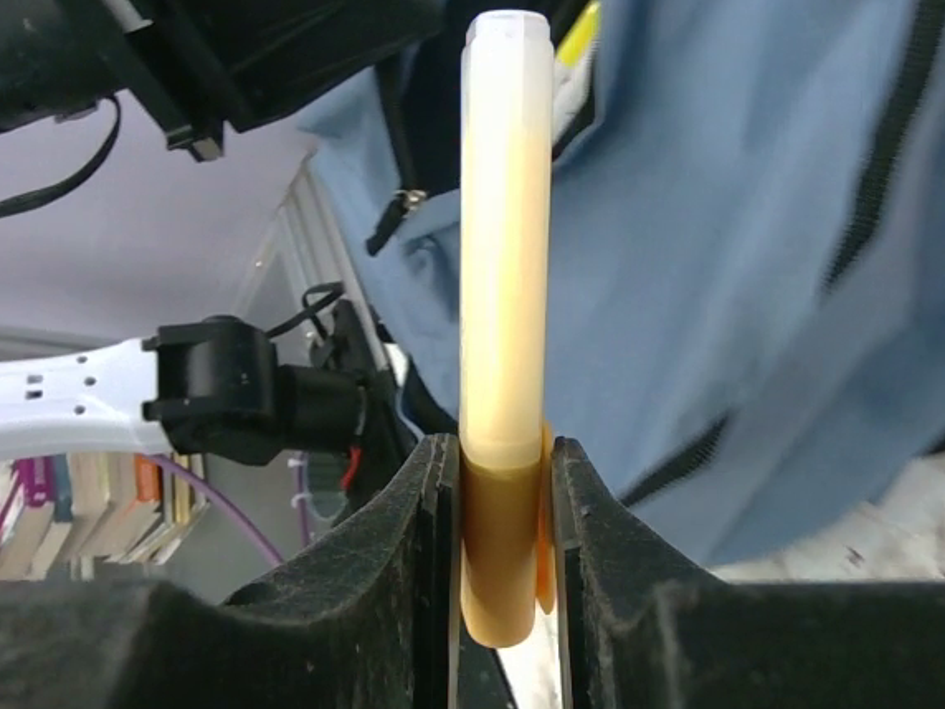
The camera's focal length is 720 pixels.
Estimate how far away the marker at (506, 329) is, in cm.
12.1
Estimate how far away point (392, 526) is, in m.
0.093
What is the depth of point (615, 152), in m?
0.298
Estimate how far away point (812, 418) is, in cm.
21.8
